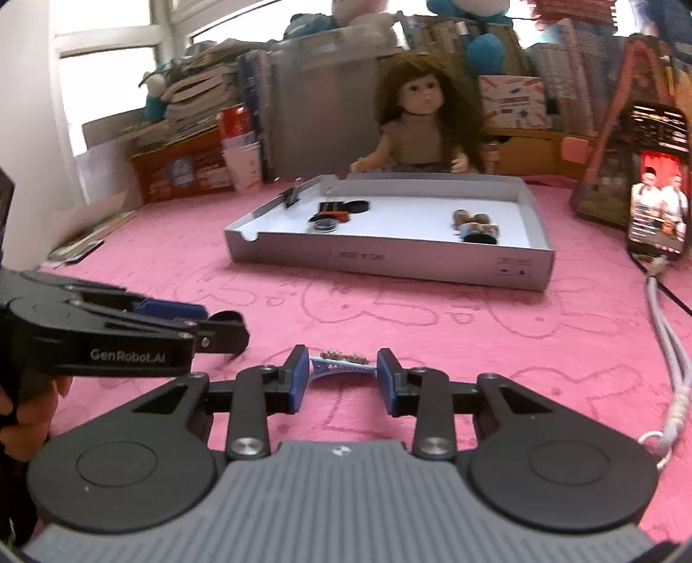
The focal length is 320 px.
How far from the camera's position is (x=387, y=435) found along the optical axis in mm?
137

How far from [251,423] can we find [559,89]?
62.4 cm

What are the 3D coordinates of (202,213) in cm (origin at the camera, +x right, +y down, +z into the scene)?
(-24.6, -11.0, 52.6)

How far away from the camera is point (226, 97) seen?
562 millimetres

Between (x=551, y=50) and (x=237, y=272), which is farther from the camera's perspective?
(x=551, y=50)

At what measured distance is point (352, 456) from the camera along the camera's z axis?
0.177 ft

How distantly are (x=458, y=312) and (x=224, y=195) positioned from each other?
576 mm

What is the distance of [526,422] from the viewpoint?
0.058 meters

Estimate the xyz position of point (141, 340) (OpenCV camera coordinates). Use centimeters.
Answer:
(-7.8, 2.5, 10.7)

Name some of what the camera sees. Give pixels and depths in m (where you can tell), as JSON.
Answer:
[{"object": "light blue hair clip", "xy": [343, 363], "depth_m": 0.162}, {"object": "white cable", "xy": [666, 338]}]

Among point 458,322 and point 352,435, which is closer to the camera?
point 352,435

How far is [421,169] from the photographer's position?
1.555 feet

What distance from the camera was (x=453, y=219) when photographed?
1.098 ft

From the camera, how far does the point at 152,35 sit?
0.671 m

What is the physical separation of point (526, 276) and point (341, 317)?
0.458 ft

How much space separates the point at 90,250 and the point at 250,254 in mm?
411

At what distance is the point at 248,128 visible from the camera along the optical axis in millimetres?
552

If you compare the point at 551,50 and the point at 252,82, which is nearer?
the point at 551,50
